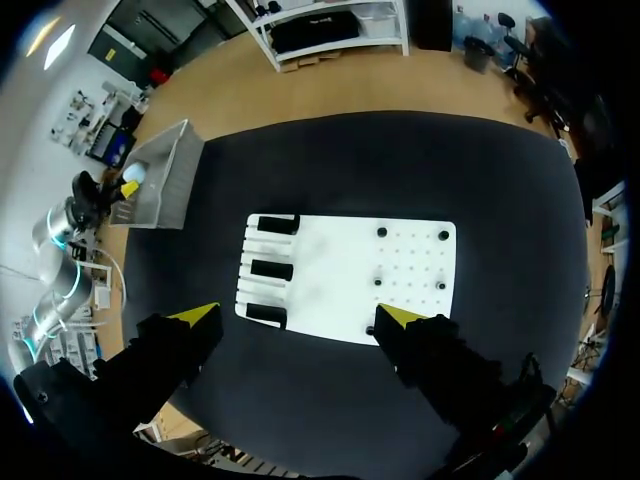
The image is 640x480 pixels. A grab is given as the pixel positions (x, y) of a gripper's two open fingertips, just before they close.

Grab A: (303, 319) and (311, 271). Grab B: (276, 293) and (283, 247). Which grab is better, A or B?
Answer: B

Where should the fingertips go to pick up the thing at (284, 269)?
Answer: [[276, 285], [279, 254]]

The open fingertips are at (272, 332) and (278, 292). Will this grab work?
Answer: Yes

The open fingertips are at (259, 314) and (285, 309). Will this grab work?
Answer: No

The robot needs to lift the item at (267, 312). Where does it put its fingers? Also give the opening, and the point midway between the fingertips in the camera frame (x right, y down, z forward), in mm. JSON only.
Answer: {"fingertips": [[270, 326], [273, 297]], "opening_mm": 42, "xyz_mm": [-47, 108, 273]}

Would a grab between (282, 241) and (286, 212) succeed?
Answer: Yes

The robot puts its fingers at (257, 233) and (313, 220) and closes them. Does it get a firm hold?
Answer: Yes

